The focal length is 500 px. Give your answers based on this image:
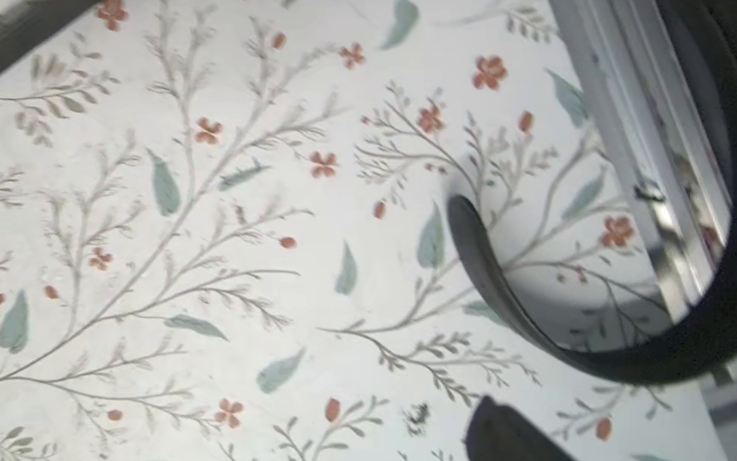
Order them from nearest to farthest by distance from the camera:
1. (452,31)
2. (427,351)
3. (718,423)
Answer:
(452,31) < (427,351) < (718,423)

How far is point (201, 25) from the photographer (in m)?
0.25

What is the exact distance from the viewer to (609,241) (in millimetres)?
297

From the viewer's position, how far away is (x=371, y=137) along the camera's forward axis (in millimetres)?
270

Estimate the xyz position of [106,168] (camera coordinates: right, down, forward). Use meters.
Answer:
(-0.141, -0.030, 0.248)

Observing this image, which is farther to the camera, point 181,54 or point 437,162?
point 437,162

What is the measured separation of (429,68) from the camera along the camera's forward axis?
270mm

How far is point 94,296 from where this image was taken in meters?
0.26

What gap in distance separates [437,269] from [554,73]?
0.363 feet

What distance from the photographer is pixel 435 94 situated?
0.27 metres

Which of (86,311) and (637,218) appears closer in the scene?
(86,311)

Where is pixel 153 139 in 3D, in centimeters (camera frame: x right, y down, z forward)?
(-11.5, -4.4, 25.1)

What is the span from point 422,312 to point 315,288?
0.06 meters

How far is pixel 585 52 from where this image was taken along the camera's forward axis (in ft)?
0.94

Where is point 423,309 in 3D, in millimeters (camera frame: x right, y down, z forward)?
(25, 36, 287)

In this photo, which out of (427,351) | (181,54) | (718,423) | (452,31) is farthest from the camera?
(718,423)

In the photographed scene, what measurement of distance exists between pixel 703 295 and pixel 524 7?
0.520ft

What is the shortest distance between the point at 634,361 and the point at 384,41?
185 millimetres

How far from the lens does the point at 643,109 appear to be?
298mm

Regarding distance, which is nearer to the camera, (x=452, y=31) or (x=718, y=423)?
(x=452, y=31)

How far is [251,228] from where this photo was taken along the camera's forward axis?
26.6 centimetres

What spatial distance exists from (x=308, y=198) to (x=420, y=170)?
5.9 centimetres

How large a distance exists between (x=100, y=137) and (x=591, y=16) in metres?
0.26
